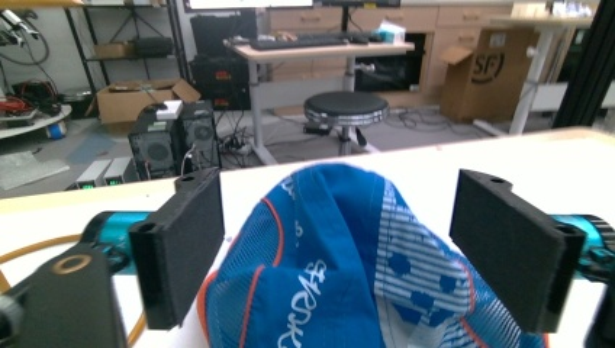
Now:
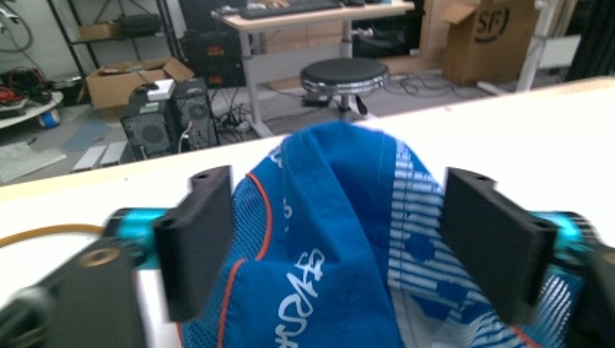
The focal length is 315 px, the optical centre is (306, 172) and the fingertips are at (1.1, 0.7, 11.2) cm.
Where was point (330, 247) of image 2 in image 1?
[331, 258]
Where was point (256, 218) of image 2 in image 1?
[269, 235]
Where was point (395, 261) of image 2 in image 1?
[380, 274]
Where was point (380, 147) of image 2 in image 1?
[372, 185]
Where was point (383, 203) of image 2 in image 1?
[372, 229]
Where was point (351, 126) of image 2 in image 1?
[350, 167]
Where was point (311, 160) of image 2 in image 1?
[319, 192]
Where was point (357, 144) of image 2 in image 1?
[355, 182]
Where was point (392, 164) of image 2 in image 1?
[380, 199]
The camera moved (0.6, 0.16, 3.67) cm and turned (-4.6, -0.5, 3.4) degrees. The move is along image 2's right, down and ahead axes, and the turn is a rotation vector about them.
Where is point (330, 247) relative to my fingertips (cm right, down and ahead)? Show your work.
In image 1: (331, 258)
Lens distortion: small
With the camera's turn undone = (331, 258) rotated by (4.6, 0.5, -3.4) degrees = (338, 230)
Disparity in y = 230 − 247 = -17 px
Pixels from centre = 230 − 172 = 58 px
Depth = (focal length × move down − pixels from centre × move ahead) ÷ disparity = (315 × 0.16 − 58 × 3.67) ÷ (-17) = (50.4 − 212.86) ÷ (-17) = -162.46 ÷ (-17) = 9.6 cm
Right of the camera = (x − centre x) × depth ÷ focal length = (330 − 306) × 9.6 ÷ 315 = 0.7 cm
Down from the camera = (y − centre y) × depth ÷ focal length = (247 − 172) × 9.6 ÷ 315 = 2.3 cm
From the fingertips = (right, down, depth) − fingertips = (0.7, 2.3, 9.6) − (1.1, 0.7, 11.2) = (-0.4, 1.6, -1.6) cm
Would closing now pinch that exact spot? yes
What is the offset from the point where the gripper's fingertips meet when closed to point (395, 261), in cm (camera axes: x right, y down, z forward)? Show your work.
In image 1: (380, 274)
Lens distortion: small
With the camera's turn undone = (380, 274) rotated by (4.6, 0.5, -3.4) degrees = (386, 242)
Disparity in y = 242 − 261 = -19 px
Pixels from centre = 242 − 172 = 70 px
Depth = (focal length × move down − pixels from centre × move ahead) ÷ disparity = (315 × 0.16 − 70 × 3.67) ÷ (-19) = (50.4 − 256.9) ÷ (-19) = -206.5 ÷ (-19) = 10.9 cm
Right of the camera = (x − centre x) × depth ÷ focal length = (395 − 306) × 10.9 ÷ 315 = 3.1 cm
Down from the camera = (y − centre y) × depth ÷ focal length = (261 − 172) × 10.9 ÷ 315 = 3.1 cm
From the fingertips = (right, down, depth) − fingertips = (3.1, 3.1, 10.9) − (1.1, 0.7, 11.2) = (2.0, 2.4, -0.3) cm
Would closing now pinch that exact spot? no
